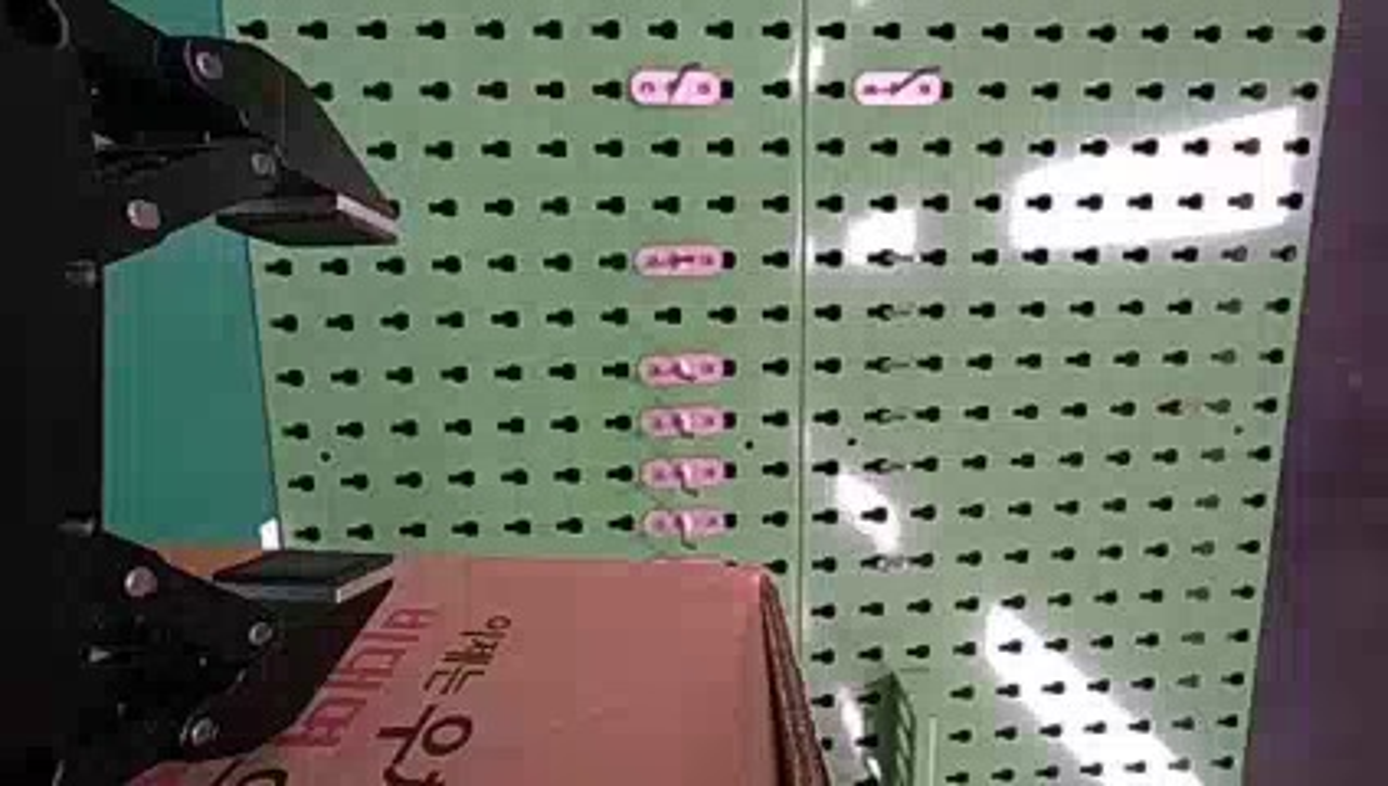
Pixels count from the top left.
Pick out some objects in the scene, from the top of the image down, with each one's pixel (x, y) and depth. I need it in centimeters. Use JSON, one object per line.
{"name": "pink hook plate", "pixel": [905, 86], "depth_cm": 62.0}
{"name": "pink hook plate", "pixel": [689, 86], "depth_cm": 61.2}
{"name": "pink hook plate", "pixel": [653, 260], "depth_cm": 63.8}
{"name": "green pegboard", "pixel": [973, 325], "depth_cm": 66.3}
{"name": "pink hook plate", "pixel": [692, 368], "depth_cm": 65.9}
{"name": "pink hook plate", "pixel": [692, 420], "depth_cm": 67.0}
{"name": "pink hook plate", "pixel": [659, 473], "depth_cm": 67.9}
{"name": "pink hook plate", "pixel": [679, 525], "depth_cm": 69.0}

